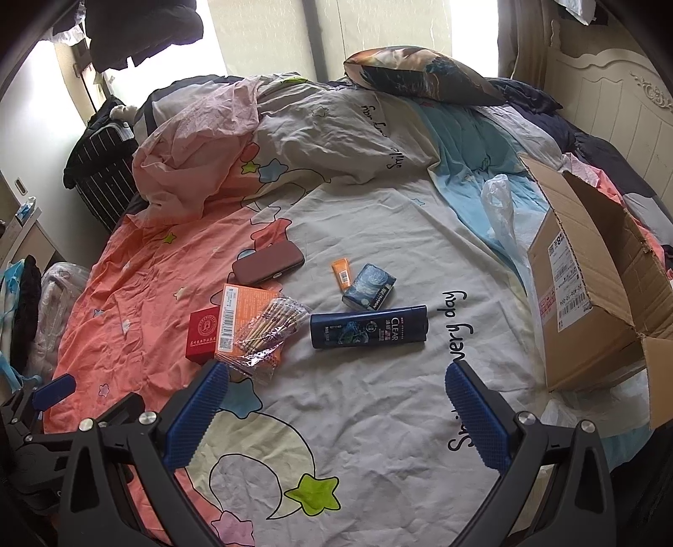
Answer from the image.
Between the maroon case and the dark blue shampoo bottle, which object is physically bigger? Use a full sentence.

Taking the dark blue shampoo bottle and the maroon case at their real sizes, the bigger is the dark blue shampoo bottle.

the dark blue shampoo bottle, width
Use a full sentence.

The span of the dark blue shampoo bottle from edge to edge is 4.0 cm.

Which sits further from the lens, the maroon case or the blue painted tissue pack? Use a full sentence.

When the blue painted tissue pack and the maroon case are compared by camera distance, the farther is the maroon case.

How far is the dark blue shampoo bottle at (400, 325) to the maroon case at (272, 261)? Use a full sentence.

distance from the dark blue shampoo bottle at (400, 325) to the maroon case at (272, 261) is roughly 21.4 cm

